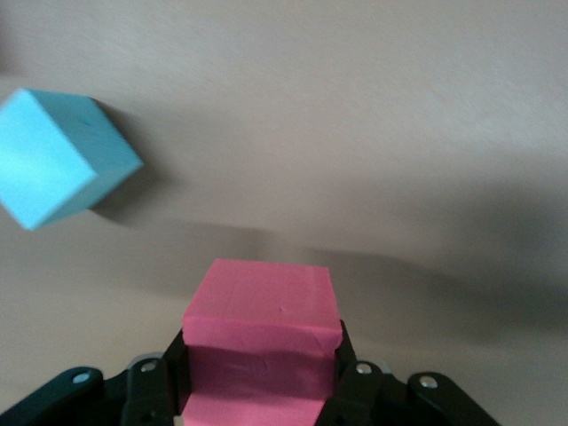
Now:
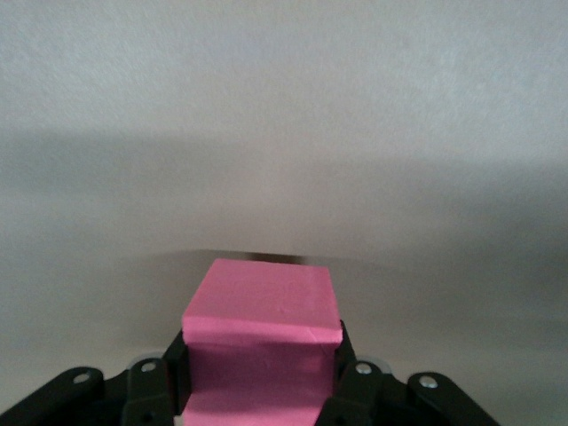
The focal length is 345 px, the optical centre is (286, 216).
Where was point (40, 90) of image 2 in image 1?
[210, 201]
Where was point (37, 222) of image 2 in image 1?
[184, 285]
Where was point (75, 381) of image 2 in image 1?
on the gripper
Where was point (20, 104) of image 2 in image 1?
[195, 208]
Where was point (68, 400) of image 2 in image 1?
on the gripper
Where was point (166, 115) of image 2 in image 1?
[294, 230]
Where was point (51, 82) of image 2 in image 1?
[219, 197]
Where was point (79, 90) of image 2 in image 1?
[237, 205]
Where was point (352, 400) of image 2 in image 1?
on the gripper
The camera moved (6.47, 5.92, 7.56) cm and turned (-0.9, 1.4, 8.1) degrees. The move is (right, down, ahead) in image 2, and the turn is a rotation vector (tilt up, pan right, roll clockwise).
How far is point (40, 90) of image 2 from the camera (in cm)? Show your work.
In image 1: (210, 201)
Lens distortion: small
Corrected for the turn = (210, 201) rotated by (0.9, -1.4, -8.1) degrees = (199, 207)
Disparity in x = 199 - 40 = 159 px
Pixels from centre = 199 - 286 = -87 px
Depth = (focal length * move right - pixels from centre * move ahead) / disparity = (345 * 6.47 - (-87) * 7.56) / 159 = (2232.15 - (-657.72)) / 159 = 2889.87 / 159 = 18.2 cm
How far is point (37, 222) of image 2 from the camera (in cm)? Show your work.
In image 1: (184, 285)
Lens distortion: small
Corrected for the turn = (184, 285) rotated by (0.9, -1.4, -8.1) degrees = (186, 294)
Disparity in x = 186 - 37 = 149 px
Pixels from centre = 186 - 286 = -100 px
Depth = (focal length * move right - pixels from centre * move ahead) / disparity = (345 * 6.47 - (-100) * 7.56) / 149 = (2232.15 - (-756)) / 149 = 2988.15 / 149 = 20.1 cm
